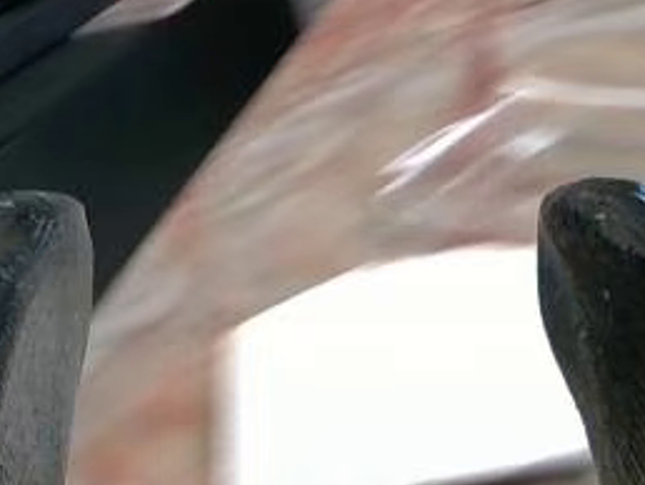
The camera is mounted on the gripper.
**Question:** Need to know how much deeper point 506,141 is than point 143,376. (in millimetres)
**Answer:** About 85 mm.

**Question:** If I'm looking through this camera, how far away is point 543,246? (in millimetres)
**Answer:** About 107 mm.

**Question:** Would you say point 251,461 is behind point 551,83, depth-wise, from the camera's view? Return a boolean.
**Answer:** False

